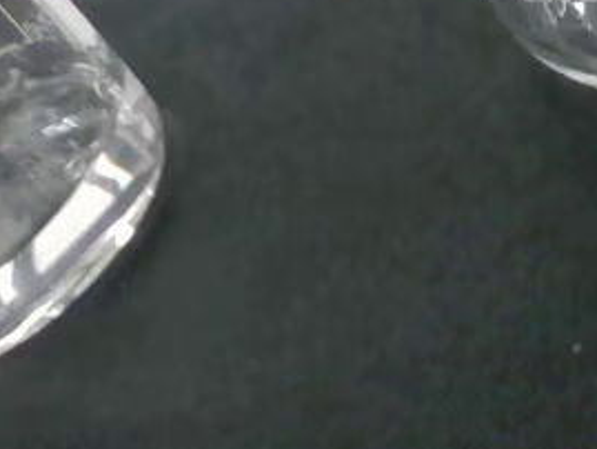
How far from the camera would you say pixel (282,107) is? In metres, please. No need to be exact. 0.21 metres
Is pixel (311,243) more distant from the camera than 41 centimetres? no
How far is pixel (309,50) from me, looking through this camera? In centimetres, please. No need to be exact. 22 centimetres
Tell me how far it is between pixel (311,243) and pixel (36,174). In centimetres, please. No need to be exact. 5 centimetres
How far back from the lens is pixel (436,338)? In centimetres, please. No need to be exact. 15 centimetres
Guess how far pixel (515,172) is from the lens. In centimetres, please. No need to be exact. 17 centimetres
